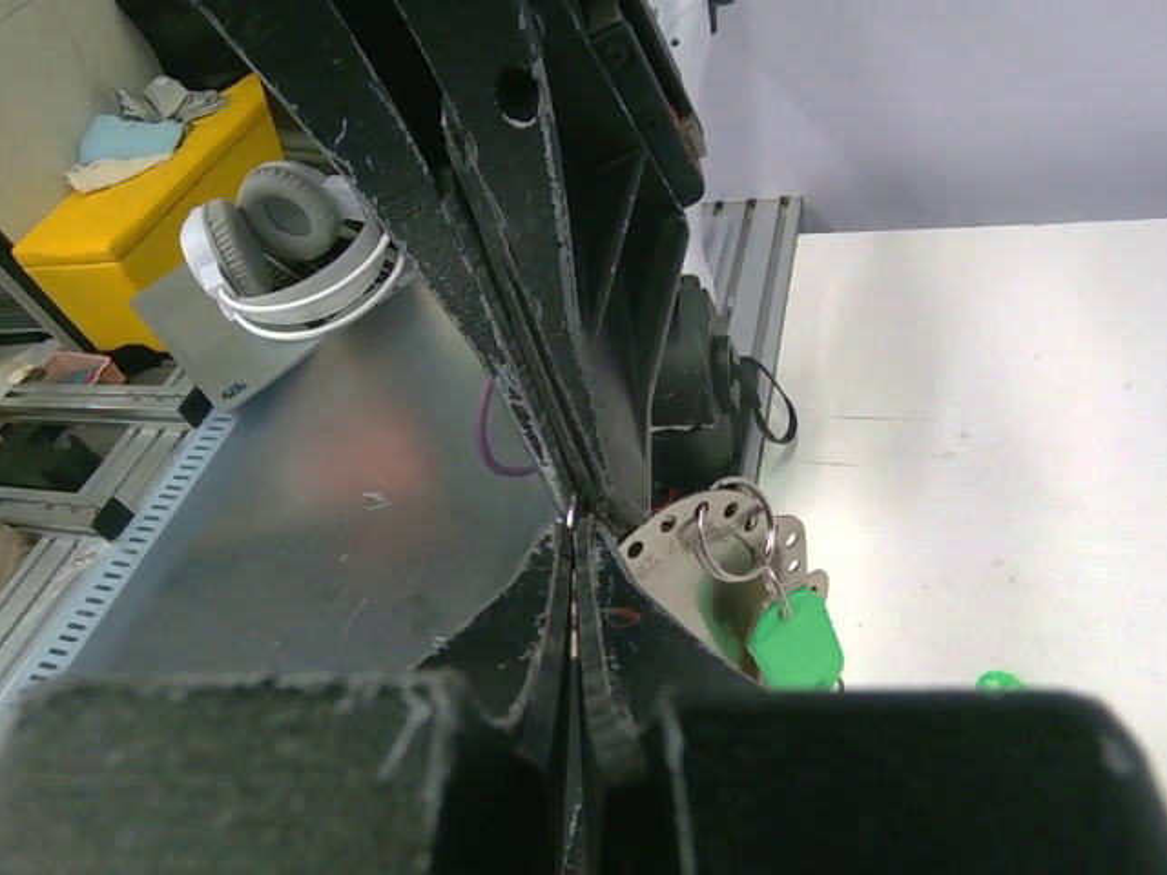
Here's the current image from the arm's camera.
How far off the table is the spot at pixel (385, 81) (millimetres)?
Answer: 366 mm
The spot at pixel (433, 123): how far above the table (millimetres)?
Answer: 358 mm
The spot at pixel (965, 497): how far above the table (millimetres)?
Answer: 0 mm
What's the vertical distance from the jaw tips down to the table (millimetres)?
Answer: 296 mm
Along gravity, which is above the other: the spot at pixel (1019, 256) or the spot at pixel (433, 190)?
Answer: the spot at pixel (433, 190)
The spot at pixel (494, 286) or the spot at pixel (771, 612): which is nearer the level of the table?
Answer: the spot at pixel (771, 612)
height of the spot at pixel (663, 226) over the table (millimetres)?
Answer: 311 mm
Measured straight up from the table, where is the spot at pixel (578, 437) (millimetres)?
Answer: 308 mm
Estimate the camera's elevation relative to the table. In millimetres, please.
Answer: 415 mm
